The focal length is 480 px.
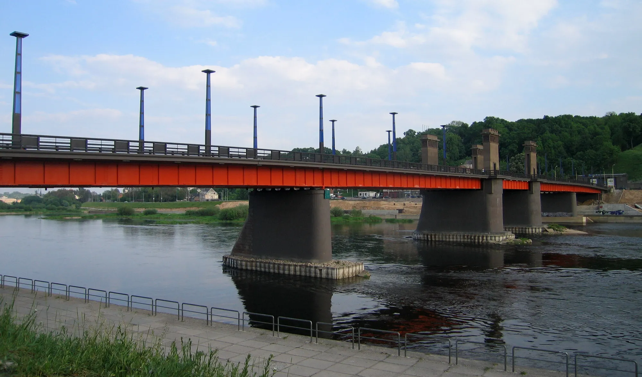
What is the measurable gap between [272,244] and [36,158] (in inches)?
822

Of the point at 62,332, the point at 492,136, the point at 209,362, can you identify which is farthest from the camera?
the point at 492,136

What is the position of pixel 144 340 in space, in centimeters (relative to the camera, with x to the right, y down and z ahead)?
(-592, 511, 1608)

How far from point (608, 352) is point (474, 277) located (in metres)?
18.9

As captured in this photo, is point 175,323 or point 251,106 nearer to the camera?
point 175,323

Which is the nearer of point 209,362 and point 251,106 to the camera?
point 209,362

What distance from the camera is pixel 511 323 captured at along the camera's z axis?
1001 inches

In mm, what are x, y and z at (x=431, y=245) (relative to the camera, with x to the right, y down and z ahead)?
(14513, 7541, 63125)

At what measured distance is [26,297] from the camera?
83.9 feet

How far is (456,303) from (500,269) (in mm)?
15597

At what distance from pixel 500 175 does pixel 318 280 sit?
4183cm

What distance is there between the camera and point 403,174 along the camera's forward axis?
54.4 m

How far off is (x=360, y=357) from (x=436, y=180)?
4564 cm

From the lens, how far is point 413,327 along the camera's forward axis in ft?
81.1

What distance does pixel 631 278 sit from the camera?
1481 inches

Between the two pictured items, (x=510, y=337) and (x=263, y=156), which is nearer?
(x=510, y=337)

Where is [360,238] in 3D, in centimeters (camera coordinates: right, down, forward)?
(590, 755, 7250)

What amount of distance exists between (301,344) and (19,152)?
1828 cm

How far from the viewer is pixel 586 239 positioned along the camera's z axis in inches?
2687

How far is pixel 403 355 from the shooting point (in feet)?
53.3

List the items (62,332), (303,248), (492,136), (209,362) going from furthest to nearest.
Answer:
(492,136), (303,248), (62,332), (209,362)

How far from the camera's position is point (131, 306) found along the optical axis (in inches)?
891

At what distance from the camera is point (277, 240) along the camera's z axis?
42.0 meters
